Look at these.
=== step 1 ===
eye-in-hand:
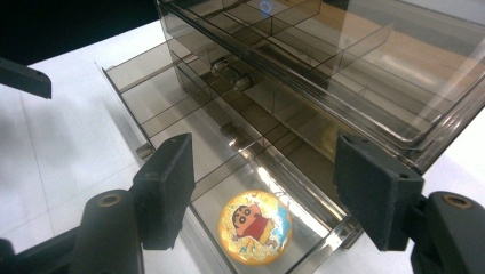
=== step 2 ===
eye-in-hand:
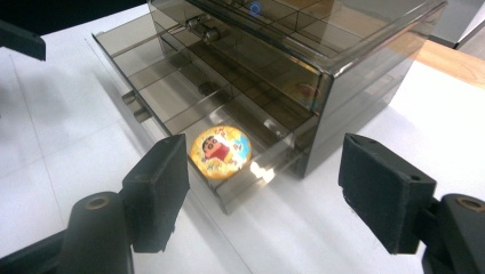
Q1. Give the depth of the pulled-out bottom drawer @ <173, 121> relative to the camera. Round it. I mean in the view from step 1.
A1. around 26 cm

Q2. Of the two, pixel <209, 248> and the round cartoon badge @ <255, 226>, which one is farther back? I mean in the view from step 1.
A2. pixel <209, 248>

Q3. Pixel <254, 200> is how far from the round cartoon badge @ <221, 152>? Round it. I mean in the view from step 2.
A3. around 5 cm

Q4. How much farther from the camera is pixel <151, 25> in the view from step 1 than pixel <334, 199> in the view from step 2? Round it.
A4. 20 cm

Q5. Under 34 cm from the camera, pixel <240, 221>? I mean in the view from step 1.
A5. yes

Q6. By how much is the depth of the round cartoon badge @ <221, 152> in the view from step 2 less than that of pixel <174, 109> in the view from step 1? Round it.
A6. 9 cm

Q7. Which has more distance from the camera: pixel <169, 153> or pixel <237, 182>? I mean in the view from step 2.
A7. pixel <237, 182>

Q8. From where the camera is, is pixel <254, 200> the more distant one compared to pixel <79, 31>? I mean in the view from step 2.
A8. no

